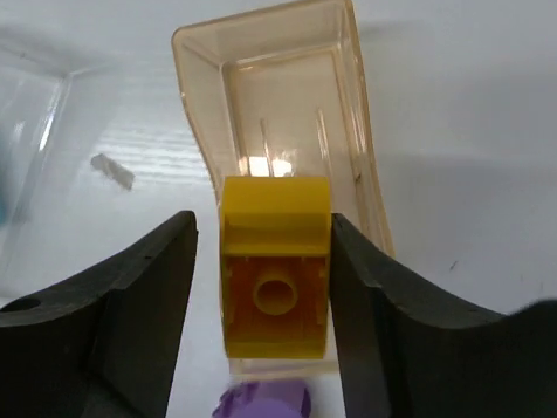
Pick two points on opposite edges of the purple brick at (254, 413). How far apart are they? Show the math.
Actual size ≈ 5.4 cm
Edges: (212, 413), (310, 413)
Apparent size = 310 − 212 = 98 px
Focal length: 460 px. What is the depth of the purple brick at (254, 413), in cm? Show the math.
Distance from the camera = focal length × actual size / apparent size = 460 × 5.4 / 98 = 25.3 cm
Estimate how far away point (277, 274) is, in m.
0.128
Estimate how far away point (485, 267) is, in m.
0.247
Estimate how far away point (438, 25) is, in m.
0.247
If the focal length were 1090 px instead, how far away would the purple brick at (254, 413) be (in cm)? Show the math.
Distance from the camera = focal length × actual size / apparent size = 1090 × 5.4 / 98 = 60.1 cm
